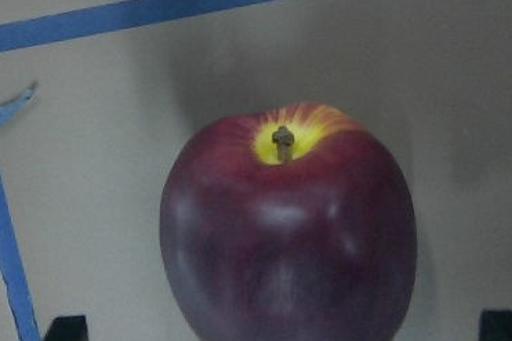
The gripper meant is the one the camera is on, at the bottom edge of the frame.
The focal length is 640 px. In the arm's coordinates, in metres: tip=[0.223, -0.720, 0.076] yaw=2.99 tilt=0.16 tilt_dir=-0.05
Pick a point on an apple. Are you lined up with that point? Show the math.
Apple: at (289, 229)
Spot straight below the gripper: (283, 306)
Gap right in the picture ≈ 0.001 m
Gap up in the picture ≈ 0.020 m
Picture right, in the arm's axes = (cos(yaw), sin(yaw)) = (cos(2.99), sin(2.99)) = (-0.989, 0.151)
Picture up, in the arm's axes = (-sin(yaw), cos(yaw)) = (-0.151, -0.989)
Move = gap right × picture right + gap up × picture up = 0.001 × (-0.989, 0.151) + 0.020 × (-0.151, -0.989) = (-0.004, -0.020) m
Target = tip + move = (0.223, -0.720) + (-0.004, -0.020) = (0.219, -0.740) m
Length of the move = √((-0.004)² + (-0.020)²) = 0.02040 m
Lined up (within 0.02 m)? 0.02040 ≥ 0.02, so no
